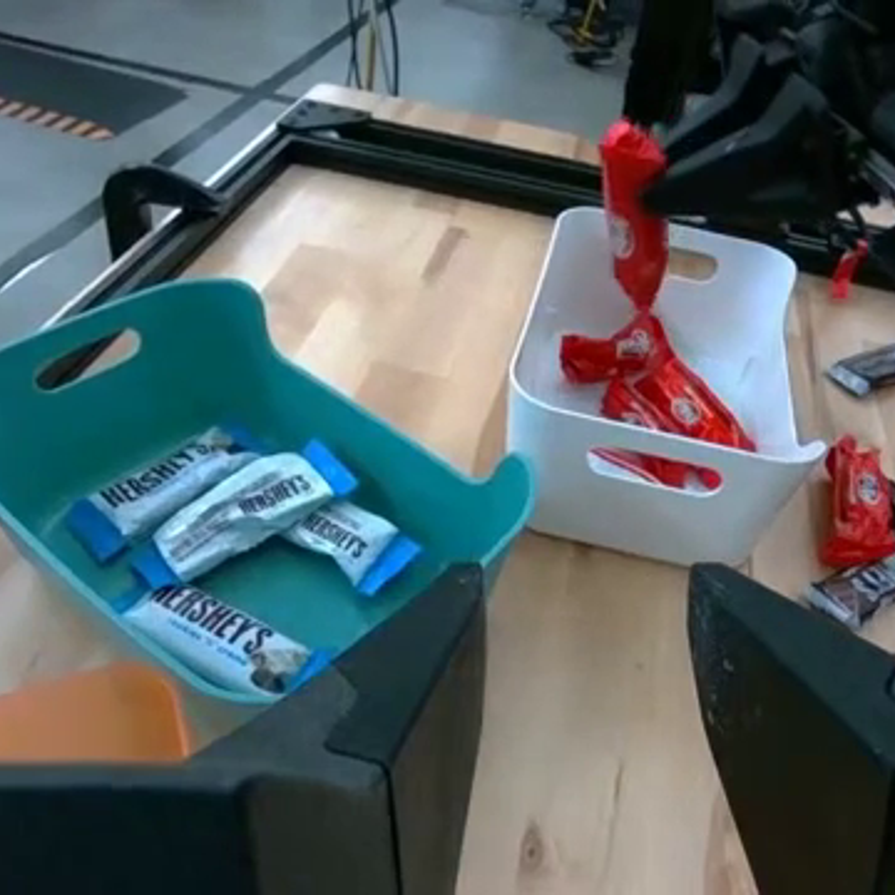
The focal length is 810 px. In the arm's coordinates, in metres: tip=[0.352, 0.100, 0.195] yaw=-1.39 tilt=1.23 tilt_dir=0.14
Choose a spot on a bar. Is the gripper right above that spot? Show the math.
Bar: at (635, 212)
Spot straight below the gripper: below the picture
Gap right in the picture ≈ 0.043 m
Gap up in the picture ≈ 0.253 m
Picture right, in the arm's axes = (cos(yaw), sin(yaw)) = (cos(-1.39), sin(-1.39)) = (0.180, -0.984)
Picture up, in the arm's axes = (-sin(yaw), cos(yaw)) = (0.984, 0.180)
Move = gap right × picture right + gap up × picture up = 0.043 × (0.180, -0.984) + 0.253 × (0.984, 0.180) = (0.257, 0.003) m
Goal = tip + move = (0.352, 0.100) + (0.257, 0.003) = (0.609, 0.103) m
Distance to move = √(0.257² + 0.003²) = 0.257 m
Lined up (within 0.02 m)? 0.257 ≥ 0.02, so no
